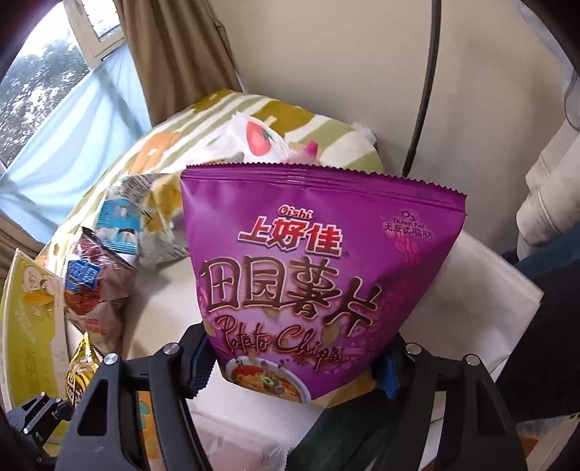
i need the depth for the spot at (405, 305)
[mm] Depth: 72 millimeters.
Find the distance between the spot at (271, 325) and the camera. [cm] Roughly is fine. Estimated at 8 centimeters.
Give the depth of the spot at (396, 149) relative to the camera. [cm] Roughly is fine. Its depth is about 60 centimeters.
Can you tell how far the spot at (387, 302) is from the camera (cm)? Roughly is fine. Roughly 7 centimeters from the viewpoint.
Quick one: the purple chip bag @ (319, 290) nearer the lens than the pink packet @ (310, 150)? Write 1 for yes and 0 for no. 1
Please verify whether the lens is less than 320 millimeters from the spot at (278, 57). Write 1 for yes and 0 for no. 0
